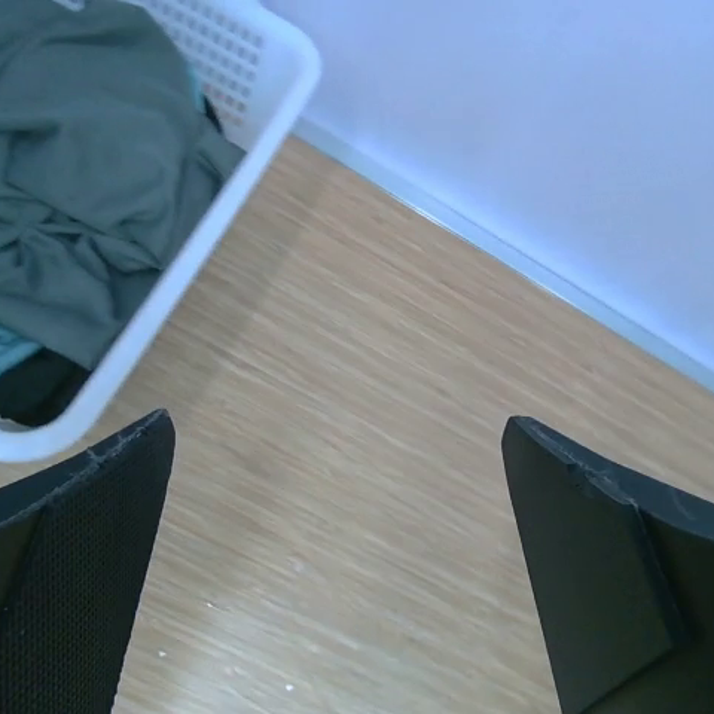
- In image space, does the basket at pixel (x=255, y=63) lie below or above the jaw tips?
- Above
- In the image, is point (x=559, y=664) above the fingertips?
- No
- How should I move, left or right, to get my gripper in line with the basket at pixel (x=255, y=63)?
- Left
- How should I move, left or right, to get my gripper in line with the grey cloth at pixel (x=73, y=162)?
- Left
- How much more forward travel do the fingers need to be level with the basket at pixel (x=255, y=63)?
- 36cm
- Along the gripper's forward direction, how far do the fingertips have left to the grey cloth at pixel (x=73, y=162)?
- 24cm
